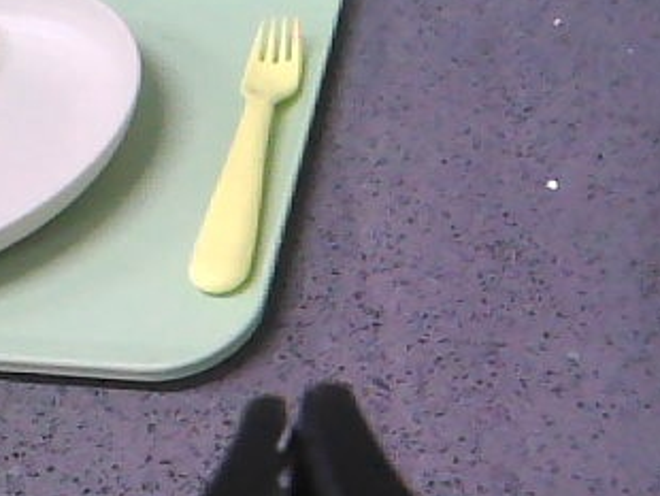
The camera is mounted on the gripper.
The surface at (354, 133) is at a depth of 43.2 cm.
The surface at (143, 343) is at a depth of 35.4 cm.
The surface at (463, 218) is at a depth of 39.0 cm.
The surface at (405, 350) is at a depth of 34.9 cm.
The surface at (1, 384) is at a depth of 35.2 cm.
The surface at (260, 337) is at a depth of 35.7 cm.
